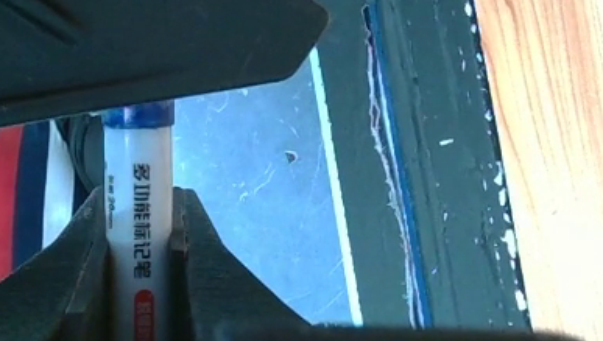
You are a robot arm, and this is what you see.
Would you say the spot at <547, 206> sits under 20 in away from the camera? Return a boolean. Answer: True
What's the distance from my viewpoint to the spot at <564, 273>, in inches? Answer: About 10.8 in from the camera.
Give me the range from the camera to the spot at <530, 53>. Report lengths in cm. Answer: The spot at <530, 53> sits about 26.8 cm away.
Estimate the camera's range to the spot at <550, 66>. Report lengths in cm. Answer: It's 26.1 cm away.
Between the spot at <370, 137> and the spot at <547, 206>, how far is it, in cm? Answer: It comes to 10.8 cm.
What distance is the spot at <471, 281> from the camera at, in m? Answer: That's 0.319 m.
